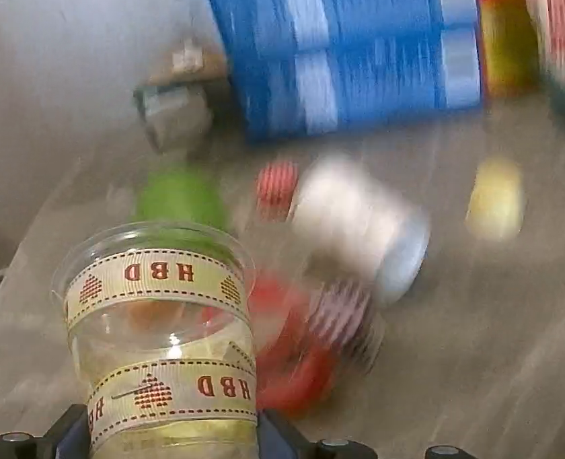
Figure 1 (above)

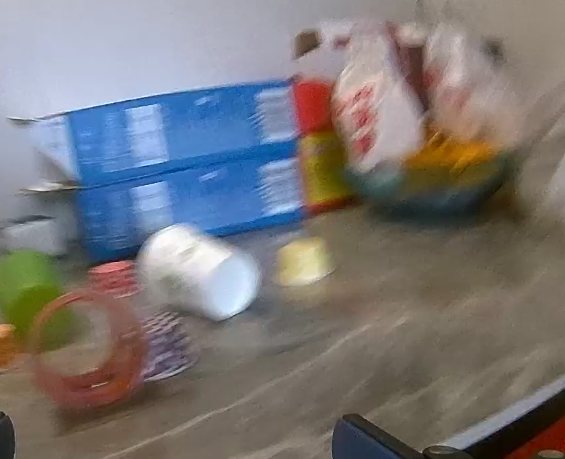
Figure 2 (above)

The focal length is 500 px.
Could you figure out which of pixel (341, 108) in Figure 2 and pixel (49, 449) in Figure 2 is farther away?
Pixel (341, 108) in Figure 2
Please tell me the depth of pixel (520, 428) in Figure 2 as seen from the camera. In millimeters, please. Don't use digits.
Two hundred forty-six millimetres
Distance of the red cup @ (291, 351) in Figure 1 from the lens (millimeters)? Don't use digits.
Two hundred sixty-five millimetres
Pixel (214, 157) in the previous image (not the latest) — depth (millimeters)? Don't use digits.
Six hundred thirteen millimetres
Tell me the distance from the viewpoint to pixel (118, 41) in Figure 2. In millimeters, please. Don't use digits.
Eight hundred forty-seven millimetres
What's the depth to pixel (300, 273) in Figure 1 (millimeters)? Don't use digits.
Three hundred eighty millimetres
